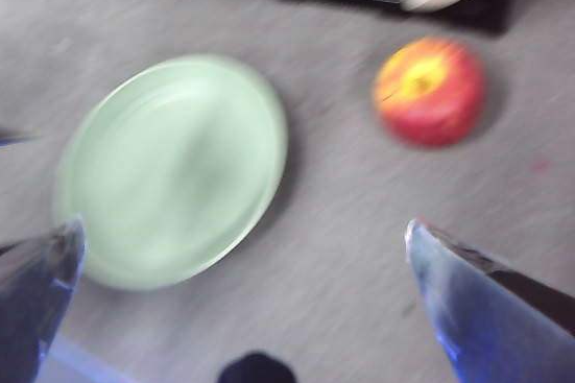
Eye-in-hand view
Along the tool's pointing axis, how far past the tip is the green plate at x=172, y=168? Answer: 10.5 in.
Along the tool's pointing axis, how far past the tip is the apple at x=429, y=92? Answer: 7.3 in.
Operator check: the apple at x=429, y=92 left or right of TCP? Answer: Right.
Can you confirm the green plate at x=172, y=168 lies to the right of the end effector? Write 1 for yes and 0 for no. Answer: 0
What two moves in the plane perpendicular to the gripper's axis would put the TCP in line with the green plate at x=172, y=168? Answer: Left 2.7 in, then down 4.0 in.
